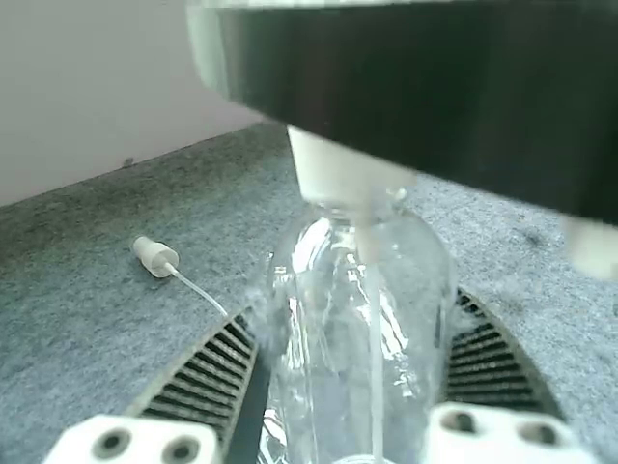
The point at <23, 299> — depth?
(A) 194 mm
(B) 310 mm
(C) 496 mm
B
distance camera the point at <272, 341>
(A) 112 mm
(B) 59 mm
A
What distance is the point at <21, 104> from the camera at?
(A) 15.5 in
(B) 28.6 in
A
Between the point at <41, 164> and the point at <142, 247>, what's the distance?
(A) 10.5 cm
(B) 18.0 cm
B
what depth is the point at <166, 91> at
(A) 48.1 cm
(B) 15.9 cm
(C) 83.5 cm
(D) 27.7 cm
A
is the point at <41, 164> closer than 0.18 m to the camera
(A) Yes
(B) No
B
